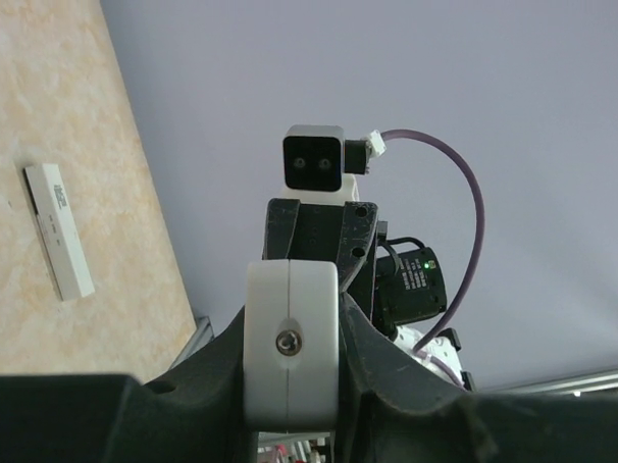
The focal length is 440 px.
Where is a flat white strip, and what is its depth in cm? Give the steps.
Pixel: (58, 230)
Endpoints: (39, 164), (78, 297)
Span in pixels = √((78 − 39)² + (297 − 164)²) = 139 px
Physical span ≈ 15.0 cm
Distance from the camera = focal length × physical span / span in pixels = 440 × 15.0 / 139 = 47.5 cm
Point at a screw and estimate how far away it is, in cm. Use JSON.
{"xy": [291, 342], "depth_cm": 9.2}
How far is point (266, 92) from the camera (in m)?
0.82
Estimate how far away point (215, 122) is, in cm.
84.3
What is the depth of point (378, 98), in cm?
81.6
